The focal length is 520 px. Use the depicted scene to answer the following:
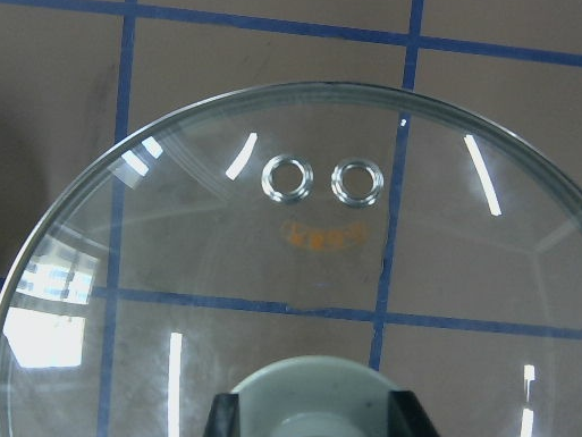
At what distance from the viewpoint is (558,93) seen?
454 mm

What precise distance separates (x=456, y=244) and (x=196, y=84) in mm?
254

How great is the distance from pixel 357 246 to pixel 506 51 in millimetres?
208

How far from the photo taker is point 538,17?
1.462 feet

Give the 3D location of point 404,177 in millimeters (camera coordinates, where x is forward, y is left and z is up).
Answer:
(390, -84, 30)

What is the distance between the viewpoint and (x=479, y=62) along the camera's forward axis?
447 mm

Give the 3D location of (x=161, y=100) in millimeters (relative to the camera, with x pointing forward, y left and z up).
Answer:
(435, 108, 98)

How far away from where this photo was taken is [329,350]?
440 mm

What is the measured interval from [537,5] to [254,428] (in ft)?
1.43

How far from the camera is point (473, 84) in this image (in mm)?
449

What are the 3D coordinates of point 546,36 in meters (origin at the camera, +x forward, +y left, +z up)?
(0.448, -0.215, 0.153)

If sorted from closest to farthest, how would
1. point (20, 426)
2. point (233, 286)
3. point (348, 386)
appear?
point (348, 386)
point (20, 426)
point (233, 286)

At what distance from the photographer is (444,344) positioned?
45.0 cm

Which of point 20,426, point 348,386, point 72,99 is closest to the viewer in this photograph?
point 348,386

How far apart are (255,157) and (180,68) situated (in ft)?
0.73

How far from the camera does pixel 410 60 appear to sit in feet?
1.46

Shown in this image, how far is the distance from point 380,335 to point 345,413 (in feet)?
1.02

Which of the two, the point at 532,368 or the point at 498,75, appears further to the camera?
the point at 498,75

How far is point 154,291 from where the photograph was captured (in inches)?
15.65

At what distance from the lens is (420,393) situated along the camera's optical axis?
1.458 feet

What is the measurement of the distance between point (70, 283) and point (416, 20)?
0.35 m

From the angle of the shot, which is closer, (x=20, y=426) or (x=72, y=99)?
(x=20, y=426)

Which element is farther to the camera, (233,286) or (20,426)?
(233,286)
